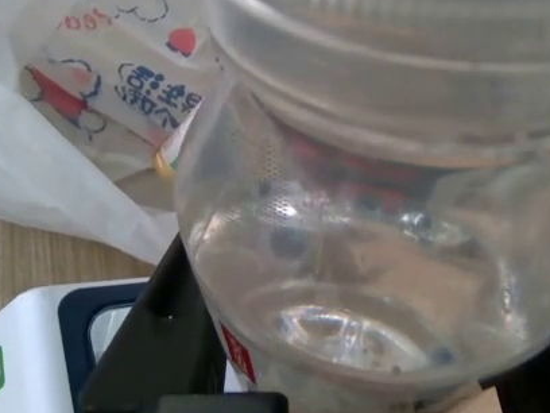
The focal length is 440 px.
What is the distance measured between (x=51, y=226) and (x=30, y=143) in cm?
4.9

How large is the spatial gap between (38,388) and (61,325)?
2.3 centimetres

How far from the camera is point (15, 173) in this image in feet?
0.713

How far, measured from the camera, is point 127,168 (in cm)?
33.6

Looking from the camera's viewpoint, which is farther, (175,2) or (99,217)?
(175,2)

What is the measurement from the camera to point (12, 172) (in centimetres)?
21.7

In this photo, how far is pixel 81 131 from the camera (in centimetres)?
32.9

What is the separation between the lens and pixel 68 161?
22.4cm

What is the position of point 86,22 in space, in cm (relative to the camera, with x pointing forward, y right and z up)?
(32.8, -13.5, 13.3)

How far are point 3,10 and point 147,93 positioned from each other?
131mm

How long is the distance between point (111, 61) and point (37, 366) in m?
0.254

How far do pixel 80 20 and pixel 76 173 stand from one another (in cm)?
15.7

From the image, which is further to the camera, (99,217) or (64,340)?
(99,217)

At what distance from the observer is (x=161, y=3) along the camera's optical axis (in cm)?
35.0

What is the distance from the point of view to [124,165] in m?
0.336

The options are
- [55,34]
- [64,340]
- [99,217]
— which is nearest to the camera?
[64,340]

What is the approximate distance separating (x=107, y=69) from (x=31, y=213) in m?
0.163

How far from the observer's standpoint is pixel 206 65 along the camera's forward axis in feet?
1.285

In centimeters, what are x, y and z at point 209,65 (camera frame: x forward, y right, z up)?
(39.0, -5.6, 12.3)

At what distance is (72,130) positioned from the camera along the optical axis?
1.059 feet

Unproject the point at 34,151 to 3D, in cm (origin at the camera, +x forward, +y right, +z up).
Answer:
(21.7, -11.3, 2.6)

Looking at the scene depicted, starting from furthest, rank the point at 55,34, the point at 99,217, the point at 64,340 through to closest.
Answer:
the point at 55,34
the point at 99,217
the point at 64,340
